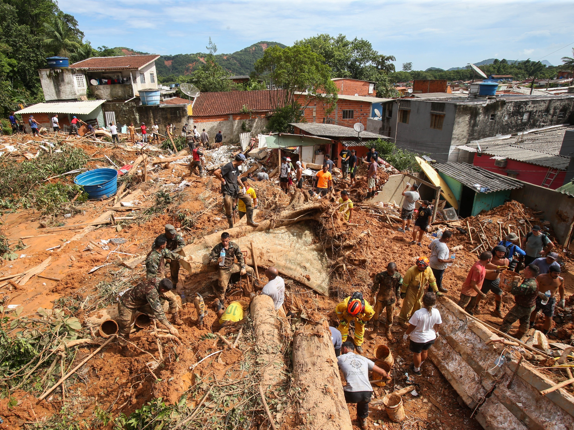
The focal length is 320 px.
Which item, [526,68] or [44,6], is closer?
[44,6]

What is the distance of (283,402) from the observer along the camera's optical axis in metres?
3.41

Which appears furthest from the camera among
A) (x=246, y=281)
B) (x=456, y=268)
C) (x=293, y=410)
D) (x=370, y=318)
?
(x=456, y=268)

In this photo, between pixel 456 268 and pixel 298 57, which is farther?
pixel 298 57

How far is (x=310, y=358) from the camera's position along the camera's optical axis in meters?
3.84

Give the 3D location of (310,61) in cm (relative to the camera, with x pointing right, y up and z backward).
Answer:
(148, 958, -2016)

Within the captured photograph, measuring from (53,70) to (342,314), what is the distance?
1103 inches

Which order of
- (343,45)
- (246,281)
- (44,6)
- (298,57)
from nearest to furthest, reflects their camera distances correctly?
1. (246,281)
2. (298,57)
3. (44,6)
4. (343,45)

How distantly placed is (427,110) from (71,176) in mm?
17829

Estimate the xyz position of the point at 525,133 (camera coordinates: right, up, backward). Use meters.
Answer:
(13.84, 4.74, -18.75)

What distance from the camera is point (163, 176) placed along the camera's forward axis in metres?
13.5

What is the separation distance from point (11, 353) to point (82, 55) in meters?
35.2

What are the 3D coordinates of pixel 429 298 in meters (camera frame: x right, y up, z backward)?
(2.03, -1.18, -4.60)

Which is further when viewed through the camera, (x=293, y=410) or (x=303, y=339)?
(x=303, y=339)

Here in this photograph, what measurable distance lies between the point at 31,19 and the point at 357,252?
1658 inches

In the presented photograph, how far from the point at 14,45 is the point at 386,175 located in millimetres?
33737

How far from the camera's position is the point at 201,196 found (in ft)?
35.2

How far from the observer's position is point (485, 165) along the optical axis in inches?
608

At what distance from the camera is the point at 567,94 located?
69.5 ft

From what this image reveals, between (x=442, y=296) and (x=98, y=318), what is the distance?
5.82 meters

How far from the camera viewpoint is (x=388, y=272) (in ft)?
18.3

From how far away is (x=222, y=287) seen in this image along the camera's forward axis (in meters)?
5.84

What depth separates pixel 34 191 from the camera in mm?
10766
